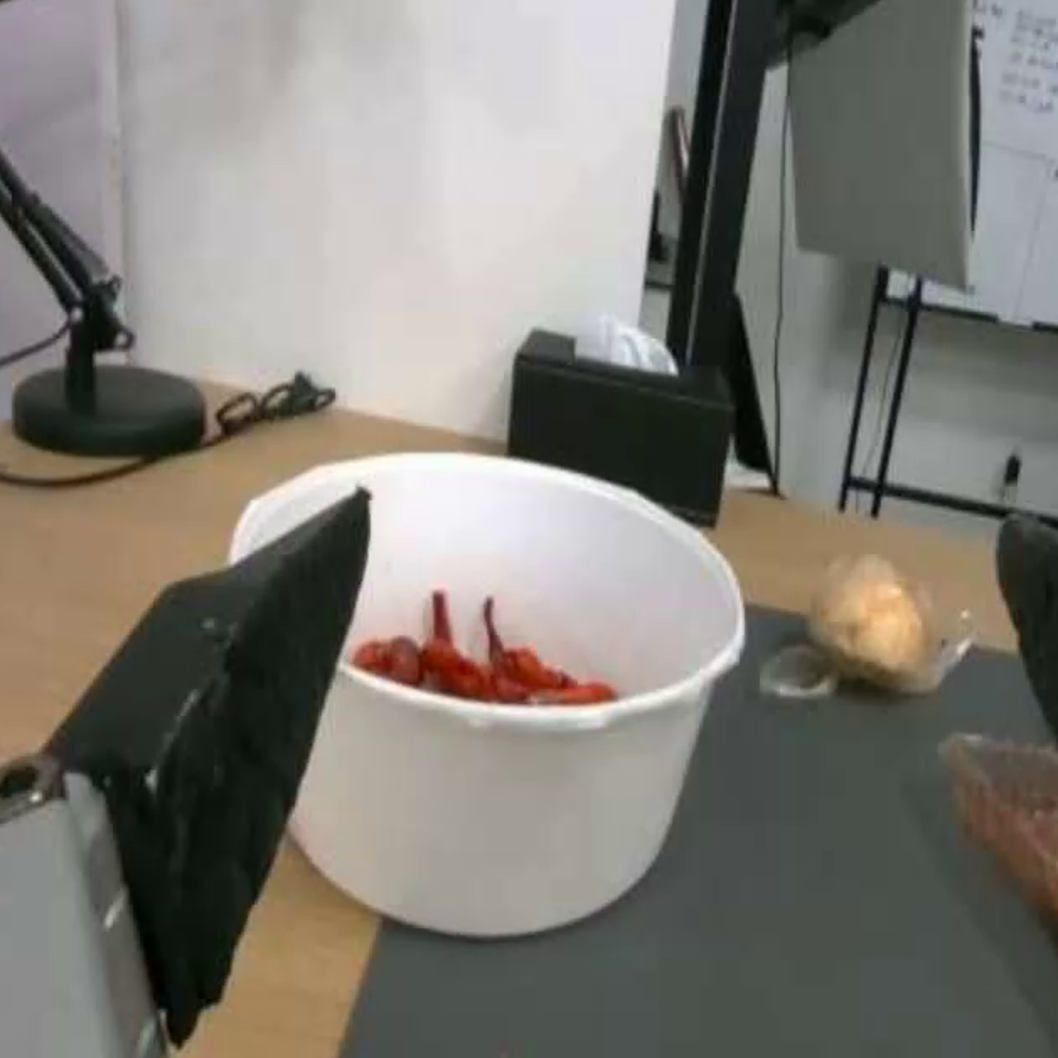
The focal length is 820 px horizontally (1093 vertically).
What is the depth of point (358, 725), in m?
0.288
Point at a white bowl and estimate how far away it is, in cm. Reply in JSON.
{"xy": [464, 816], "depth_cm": 29.5}
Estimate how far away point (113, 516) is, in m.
0.575
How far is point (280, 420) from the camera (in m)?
0.806
